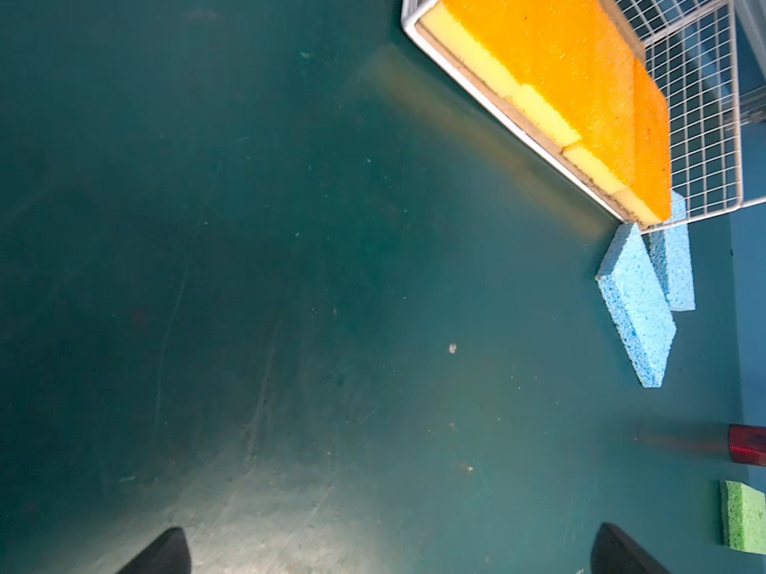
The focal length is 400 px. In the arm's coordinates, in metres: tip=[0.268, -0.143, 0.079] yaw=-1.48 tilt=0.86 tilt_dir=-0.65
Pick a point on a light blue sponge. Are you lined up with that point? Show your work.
Light blue sponge: pixel (627, 282)
Spot straight below the gripper: (269, 481)
Error right in the picture ≈ 0.289 m
Error up in the picture ≈ 0.101 m
Picture right, in the arm's axes = (cos(yaw), sin(yaw)) = (cos(-1.48), sin(-1.48)) = (0.091, -0.996)
Picture up, in the arm's axes = (-sin(yaw), cos(yaw)) = (0.996, 0.091)
Move = error right × picture right + error up × picture up = 0.289 × (0.091, -0.996) + 0.101 × (0.996, 0.091) = (0.127, -0.279) m
New position = tip + move = (0.268, -0.143) + (0.127, -0.279) = (0.395, -0.422) m
Distance to move = √(0.127² + (-0.279)²) = 0.307 m
Lined up (within 0.02 m)? 0.307 ≥ 0.02, so no
